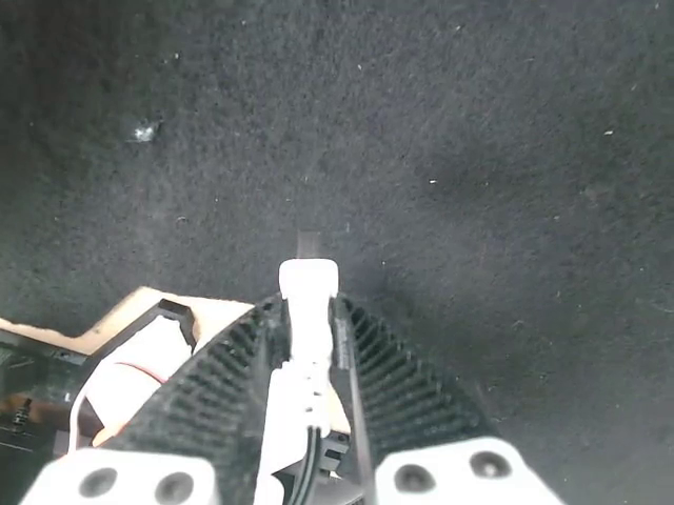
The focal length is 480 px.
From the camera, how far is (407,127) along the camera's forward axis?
162 millimetres

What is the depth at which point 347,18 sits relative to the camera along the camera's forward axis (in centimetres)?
14.7

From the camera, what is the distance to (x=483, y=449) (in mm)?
78

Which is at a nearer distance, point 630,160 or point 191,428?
point 191,428

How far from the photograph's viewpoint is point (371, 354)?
10.7 centimetres

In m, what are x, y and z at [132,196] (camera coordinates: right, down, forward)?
(-0.076, -0.019, 0.183)

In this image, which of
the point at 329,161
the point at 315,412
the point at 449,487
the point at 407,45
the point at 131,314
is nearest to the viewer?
the point at 449,487

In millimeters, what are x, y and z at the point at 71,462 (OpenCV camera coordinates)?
(-41, 34, 76)

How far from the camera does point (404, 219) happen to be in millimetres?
178

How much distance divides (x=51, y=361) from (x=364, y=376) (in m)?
0.202

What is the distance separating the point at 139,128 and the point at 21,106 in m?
0.042

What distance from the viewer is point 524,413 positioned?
8.69 inches

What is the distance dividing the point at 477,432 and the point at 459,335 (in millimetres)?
121

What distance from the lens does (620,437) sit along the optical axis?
8.81 inches

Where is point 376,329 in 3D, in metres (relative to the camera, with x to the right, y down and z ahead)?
(0.011, 0.020, 0.115)

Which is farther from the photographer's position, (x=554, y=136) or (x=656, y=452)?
(x=656, y=452)

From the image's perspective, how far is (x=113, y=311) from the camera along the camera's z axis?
0.214m

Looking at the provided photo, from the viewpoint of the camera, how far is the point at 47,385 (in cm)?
24.8

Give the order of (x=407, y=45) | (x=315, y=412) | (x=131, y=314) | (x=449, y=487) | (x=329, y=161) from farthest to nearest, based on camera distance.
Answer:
(x=131, y=314) → (x=329, y=161) → (x=407, y=45) → (x=315, y=412) → (x=449, y=487)

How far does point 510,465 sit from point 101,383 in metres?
0.207

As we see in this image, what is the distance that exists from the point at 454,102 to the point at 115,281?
0.504 feet

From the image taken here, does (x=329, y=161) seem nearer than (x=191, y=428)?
No

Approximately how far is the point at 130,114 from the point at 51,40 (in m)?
0.032
